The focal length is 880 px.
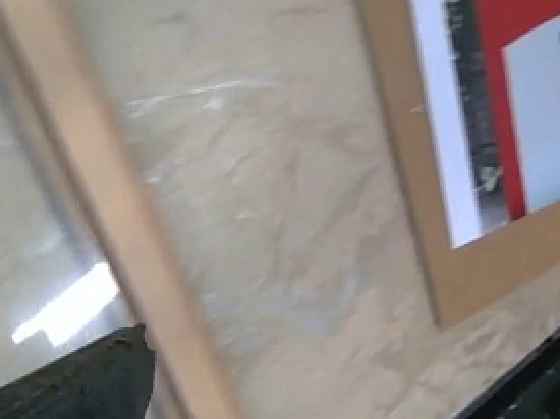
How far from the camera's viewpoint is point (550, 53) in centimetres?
33.7

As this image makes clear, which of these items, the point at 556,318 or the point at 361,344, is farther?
the point at 556,318

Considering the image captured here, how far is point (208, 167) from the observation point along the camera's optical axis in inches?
11.25

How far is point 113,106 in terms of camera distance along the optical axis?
0.270 m

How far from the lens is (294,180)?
0.300 m

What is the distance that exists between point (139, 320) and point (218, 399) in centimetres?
3.6

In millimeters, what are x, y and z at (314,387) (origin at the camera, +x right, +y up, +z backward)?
(14, -64, -318)

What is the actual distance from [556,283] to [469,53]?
0.372 feet

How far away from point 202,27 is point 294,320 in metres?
0.104

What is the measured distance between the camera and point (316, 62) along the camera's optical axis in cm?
29.5

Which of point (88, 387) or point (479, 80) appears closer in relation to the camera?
point (88, 387)

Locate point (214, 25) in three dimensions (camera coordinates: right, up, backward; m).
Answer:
(-0.019, 0.057, -0.278)

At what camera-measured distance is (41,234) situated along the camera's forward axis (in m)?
0.267

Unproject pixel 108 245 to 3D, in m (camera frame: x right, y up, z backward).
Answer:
(-0.049, -0.010, -0.274)

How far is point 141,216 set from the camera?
275mm

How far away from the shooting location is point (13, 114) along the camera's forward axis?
0.257 metres

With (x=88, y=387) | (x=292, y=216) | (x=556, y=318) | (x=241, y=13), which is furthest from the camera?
(x=556, y=318)

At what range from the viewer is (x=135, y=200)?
0.896 feet

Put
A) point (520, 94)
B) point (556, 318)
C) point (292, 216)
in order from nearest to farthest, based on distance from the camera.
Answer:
point (292, 216), point (520, 94), point (556, 318)

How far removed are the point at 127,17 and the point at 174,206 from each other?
0.058 m

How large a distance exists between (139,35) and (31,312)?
0.086 metres
